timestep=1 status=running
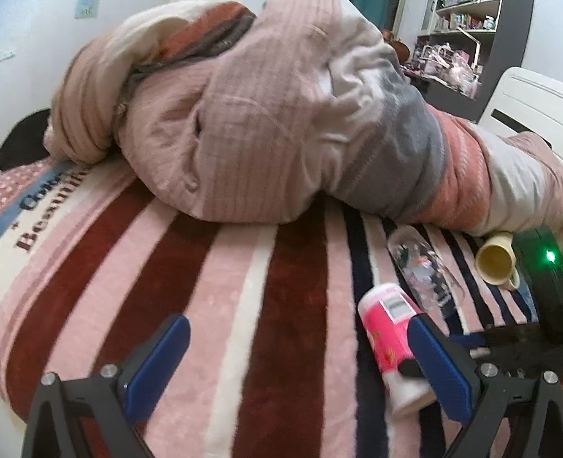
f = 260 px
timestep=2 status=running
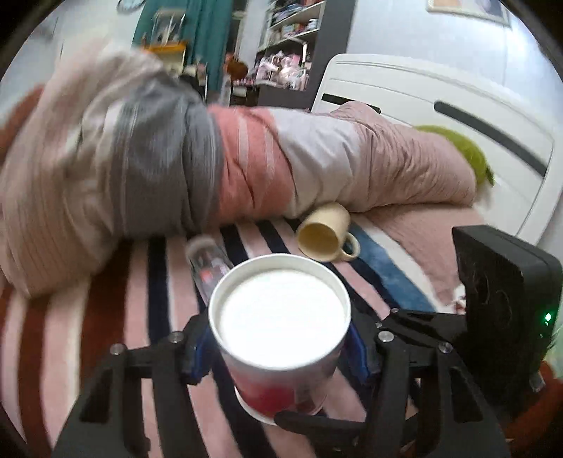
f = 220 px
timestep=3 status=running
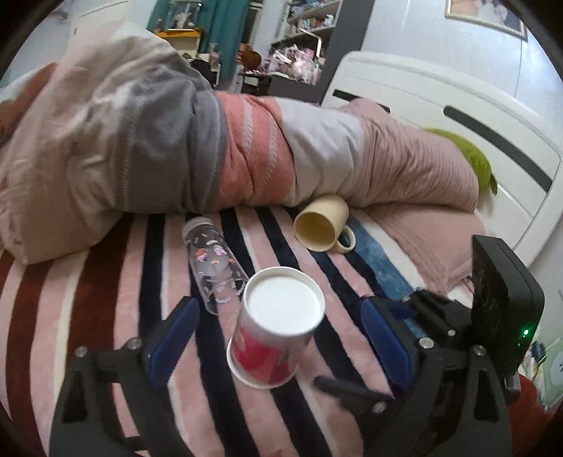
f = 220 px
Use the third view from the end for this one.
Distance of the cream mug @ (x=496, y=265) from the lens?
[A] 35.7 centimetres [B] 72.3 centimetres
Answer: [A]
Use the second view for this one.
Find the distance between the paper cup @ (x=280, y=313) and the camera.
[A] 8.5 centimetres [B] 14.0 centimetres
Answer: [A]
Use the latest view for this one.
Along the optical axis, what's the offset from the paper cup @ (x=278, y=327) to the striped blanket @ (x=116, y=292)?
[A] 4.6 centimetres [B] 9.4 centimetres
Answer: [B]
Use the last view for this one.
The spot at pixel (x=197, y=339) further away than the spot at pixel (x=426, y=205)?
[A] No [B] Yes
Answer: [A]
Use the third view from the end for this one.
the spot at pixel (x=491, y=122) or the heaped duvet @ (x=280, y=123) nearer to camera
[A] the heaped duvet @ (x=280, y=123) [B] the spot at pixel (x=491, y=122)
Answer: [A]
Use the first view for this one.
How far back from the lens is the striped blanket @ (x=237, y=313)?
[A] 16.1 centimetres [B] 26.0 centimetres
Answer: [B]
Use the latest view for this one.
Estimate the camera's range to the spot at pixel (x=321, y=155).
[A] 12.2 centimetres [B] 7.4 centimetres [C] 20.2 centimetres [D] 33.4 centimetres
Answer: [D]
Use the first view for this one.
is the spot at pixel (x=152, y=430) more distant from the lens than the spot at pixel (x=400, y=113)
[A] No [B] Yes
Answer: [A]
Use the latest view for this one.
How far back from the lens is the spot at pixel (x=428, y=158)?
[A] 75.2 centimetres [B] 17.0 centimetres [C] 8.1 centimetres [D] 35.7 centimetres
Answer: [D]
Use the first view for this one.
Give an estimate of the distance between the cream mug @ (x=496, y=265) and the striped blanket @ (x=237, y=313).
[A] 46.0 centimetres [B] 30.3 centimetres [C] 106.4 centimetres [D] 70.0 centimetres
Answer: [A]
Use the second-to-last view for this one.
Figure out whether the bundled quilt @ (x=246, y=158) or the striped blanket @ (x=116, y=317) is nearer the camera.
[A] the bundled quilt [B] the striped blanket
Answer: [B]
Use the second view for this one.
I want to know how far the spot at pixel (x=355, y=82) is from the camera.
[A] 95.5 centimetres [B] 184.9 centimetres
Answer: [A]
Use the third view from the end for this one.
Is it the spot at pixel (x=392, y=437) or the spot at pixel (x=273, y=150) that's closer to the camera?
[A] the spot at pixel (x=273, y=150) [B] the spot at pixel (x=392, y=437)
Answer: [B]
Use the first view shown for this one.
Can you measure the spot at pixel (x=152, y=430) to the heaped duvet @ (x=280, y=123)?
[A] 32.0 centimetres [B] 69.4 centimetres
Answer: [A]
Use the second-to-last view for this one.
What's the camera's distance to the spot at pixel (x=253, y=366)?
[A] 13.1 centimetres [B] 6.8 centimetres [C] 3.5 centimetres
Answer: [B]
